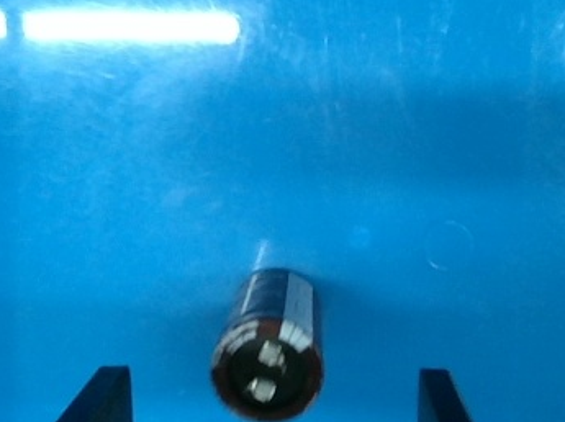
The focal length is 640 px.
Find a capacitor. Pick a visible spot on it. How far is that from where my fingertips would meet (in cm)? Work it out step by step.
Where the fingertips would meet: pixel (273, 416), depth: about 16.4 cm
Capacitor: pixel (266, 373), depth: about 16.3 cm
Ahead = object depth - fingertip depth = 16.3 - 16.4 = -0.1 cm
Right of the fingertips: about -0.2 cm
Down from the fingertips: about -1.2 cm
Total distance = sqrt(ahead^2 + right^2 + down^2) = sqrt((-0.1)^2 + (-0.2)^2 + (-1.2)^2) = 1.2 cm
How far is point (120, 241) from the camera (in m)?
0.206
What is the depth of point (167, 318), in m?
0.210
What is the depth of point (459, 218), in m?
0.206
